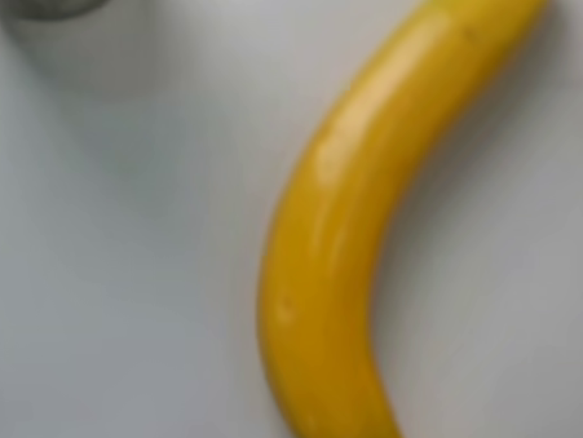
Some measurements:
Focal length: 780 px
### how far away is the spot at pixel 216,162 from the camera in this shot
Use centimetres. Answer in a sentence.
Along the camera's viewing axis, the spot at pixel 216,162 is 27.0 centimetres out.

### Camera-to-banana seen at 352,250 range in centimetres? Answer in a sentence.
The distance between the lens and the banana seen at 352,250 is 23.4 centimetres.

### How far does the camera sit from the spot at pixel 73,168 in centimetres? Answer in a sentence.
Seen from the camera, the spot at pixel 73,168 lies at a depth of 26.8 centimetres.

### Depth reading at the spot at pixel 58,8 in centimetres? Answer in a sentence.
From the viewpoint of this photo, the spot at pixel 58,8 is 26.6 centimetres away.

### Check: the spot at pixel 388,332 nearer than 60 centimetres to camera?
yes

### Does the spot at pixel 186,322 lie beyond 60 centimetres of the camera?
no

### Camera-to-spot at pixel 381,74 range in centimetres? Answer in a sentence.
The distance between the lens and the spot at pixel 381,74 is 24.3 centimetres.

